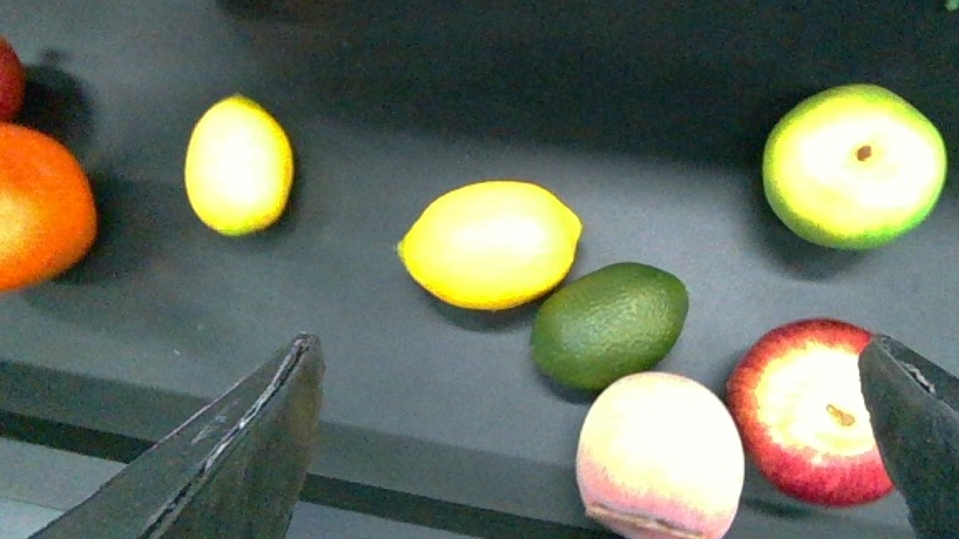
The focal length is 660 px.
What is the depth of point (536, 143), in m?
0.40
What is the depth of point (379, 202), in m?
0.39
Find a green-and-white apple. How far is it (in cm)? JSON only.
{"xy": [855, 160], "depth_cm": 30.7}
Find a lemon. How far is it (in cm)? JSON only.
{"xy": [492, 243], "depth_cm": 32.1}
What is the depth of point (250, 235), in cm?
39.7
